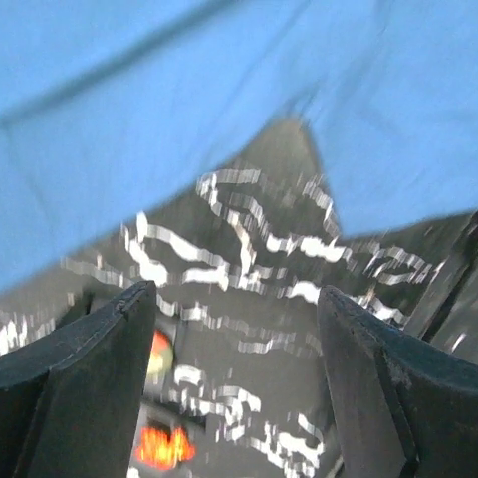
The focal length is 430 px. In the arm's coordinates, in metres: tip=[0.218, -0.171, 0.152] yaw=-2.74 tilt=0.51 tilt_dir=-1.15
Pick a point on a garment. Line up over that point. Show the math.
Garment: at (30, 115)
Going straight down, the gripper lands at: (239, 193)
Error right in the image ≈ -0.126 m
Error up in the image ≈ 0.049 m
Image right, in the arm's axes = (cos(yaw), sin(yaw)) = (cos(-2.74), sin(-2.74)) = (-0.920, -0.391)
Image up, in the arm's axes = (-sin(yaw), cos(yaw)) = (0.391, -0.920)
Move = error right × image right + error up × image up = -0.126 × (-0.920, -0.391) + 0.049 × (0.391, -0.920) = (0.135, 0.004) m
New position = tip + move = (0.218, -0.171) + (0.135, 0.004) = (0.353, -0.167) m
Length of the move = √(0.135² + 0.004²) = 0.135 m
Lined up to begin with (within 0.02 m)? 0.135 ≥ 0.02, so no
